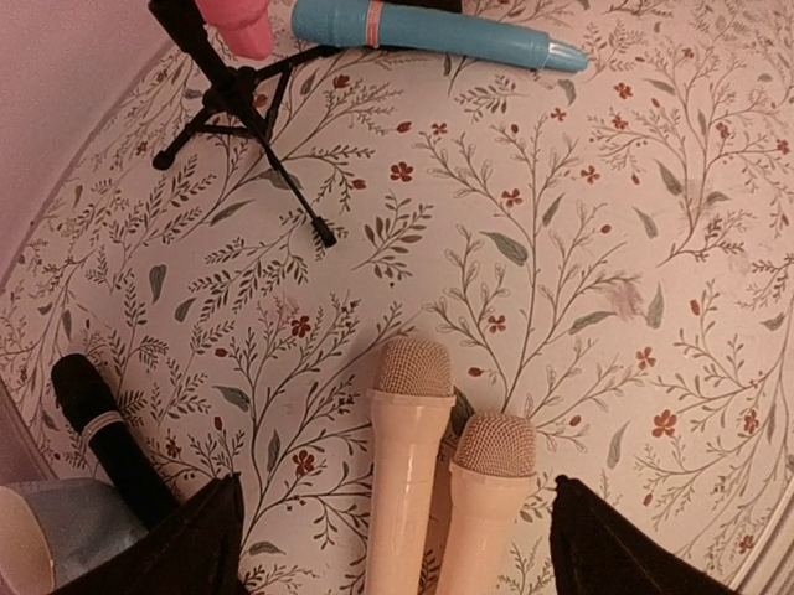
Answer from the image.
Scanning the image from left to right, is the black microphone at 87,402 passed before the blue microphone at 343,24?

yes

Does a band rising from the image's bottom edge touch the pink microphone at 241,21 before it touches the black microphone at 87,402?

no

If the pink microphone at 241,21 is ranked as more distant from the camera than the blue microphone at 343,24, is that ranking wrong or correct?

wrong

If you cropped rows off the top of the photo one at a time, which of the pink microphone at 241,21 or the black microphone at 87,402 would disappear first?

the pink microphone

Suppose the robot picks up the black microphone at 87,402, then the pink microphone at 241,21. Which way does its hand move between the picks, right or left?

right

